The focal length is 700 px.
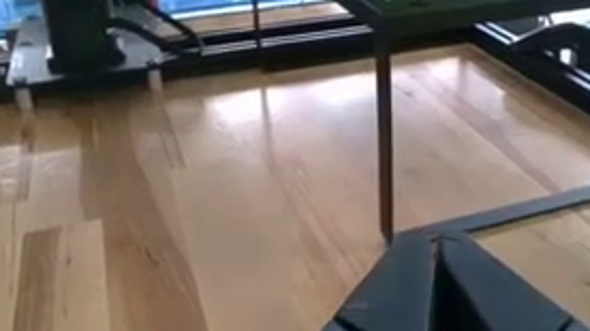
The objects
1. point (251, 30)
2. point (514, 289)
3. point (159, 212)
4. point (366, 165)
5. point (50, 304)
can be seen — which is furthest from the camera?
point (251, 30)

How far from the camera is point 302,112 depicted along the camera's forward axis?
56.9 cm

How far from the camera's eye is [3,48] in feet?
2.34

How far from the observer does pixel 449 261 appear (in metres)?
0.09

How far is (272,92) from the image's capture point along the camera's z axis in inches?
24.01

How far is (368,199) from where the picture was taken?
0.44 m

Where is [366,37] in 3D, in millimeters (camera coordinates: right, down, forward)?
(72, -127, 678)

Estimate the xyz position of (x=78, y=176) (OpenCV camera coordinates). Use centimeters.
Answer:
(-14.7, 0.7, 49.6)

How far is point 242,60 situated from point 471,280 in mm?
594

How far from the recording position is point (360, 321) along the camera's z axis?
73 mm

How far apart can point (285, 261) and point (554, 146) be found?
227 mm

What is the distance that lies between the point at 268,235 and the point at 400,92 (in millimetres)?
234

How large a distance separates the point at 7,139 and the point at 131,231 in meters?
0.19

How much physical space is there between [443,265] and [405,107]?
48.2 cm

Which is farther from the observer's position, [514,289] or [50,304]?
[50,304]

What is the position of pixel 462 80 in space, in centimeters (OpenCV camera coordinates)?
(15.2, -7.7, 61.1)

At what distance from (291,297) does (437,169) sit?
0.16 meters

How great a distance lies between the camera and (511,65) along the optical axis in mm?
630

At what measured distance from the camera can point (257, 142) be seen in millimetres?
525

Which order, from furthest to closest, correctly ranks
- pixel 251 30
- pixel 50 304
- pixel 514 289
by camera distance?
1. pixel 251 30
2. pixel 50 304
3. pixel 514 289

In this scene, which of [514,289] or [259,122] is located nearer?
[514,289]

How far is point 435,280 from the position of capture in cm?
8.4

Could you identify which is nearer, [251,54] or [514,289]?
[514,289]
